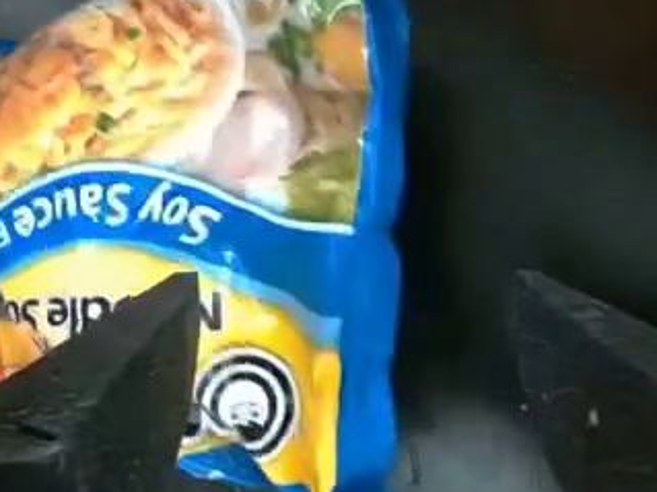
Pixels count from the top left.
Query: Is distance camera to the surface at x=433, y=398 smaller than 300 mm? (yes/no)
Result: yes
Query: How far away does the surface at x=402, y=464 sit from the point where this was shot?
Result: about 162 mm
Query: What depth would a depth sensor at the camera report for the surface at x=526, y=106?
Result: about 157 mm
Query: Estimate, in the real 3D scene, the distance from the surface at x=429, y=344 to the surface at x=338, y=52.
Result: about 71 mm
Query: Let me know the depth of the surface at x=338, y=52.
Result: about 135 mm
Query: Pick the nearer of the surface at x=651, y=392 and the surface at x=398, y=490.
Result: the surface at x=651, y=392
